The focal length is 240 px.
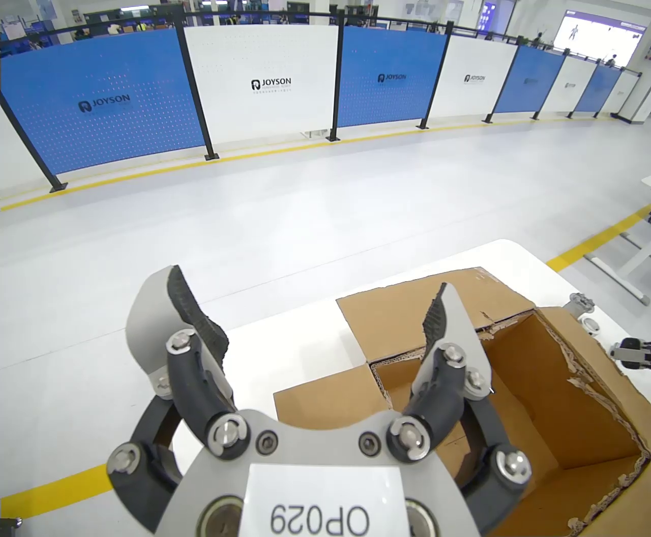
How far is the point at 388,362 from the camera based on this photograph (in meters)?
0.31

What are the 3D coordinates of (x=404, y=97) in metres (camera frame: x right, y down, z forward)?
(1.085, -2.157, 2.882)

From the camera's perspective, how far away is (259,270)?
147.9cm

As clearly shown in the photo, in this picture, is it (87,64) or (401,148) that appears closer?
(87,64)

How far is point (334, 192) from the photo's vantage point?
2.10 meters

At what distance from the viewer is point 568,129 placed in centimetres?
390.4

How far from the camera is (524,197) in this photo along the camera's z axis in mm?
2199

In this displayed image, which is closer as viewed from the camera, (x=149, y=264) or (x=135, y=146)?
(x=149, y=264)

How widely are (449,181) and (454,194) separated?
10.16 inches

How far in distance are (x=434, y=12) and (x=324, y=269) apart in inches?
189.30

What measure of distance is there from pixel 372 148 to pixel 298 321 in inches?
110.58

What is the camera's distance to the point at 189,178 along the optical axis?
2192 mm

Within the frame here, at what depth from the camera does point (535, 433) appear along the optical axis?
15.24 inches

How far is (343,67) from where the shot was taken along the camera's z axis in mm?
2409

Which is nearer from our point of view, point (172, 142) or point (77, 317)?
point (77, 317)

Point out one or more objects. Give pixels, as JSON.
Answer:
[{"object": "white printed label", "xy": [321, 501]}]

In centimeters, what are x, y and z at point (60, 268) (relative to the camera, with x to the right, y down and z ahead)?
(-161.4, -3.6, 144.1)

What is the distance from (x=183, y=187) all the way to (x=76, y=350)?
1501 millimetres
